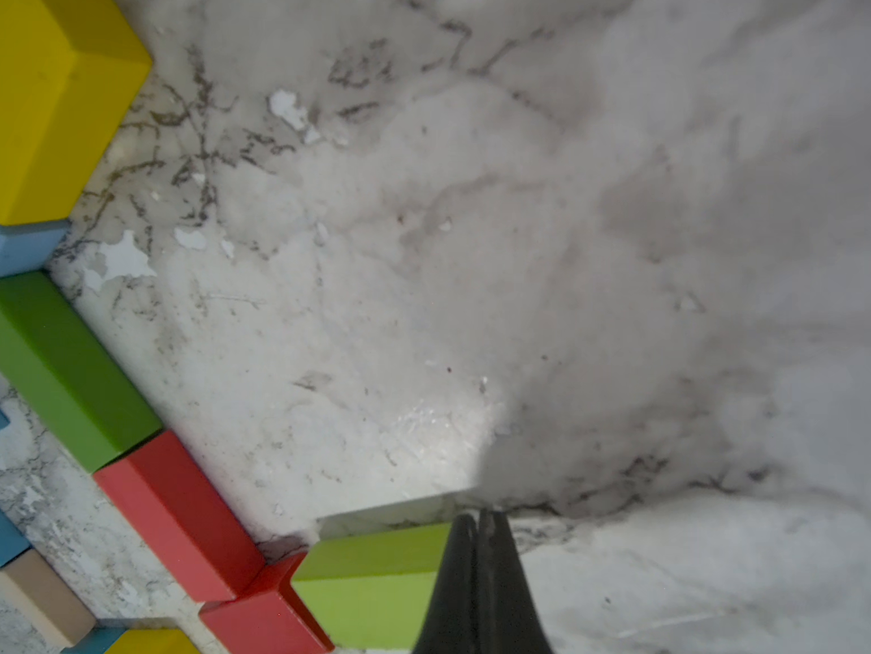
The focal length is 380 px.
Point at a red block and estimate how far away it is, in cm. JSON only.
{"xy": [155, 483], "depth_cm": 12.5}
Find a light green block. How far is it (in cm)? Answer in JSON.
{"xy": [362, 580], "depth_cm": 10.8}
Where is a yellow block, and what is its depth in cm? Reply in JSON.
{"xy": [38, 59], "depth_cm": 7.3}
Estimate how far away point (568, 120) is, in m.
0.064
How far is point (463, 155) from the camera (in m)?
0.071
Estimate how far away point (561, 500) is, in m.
0.094
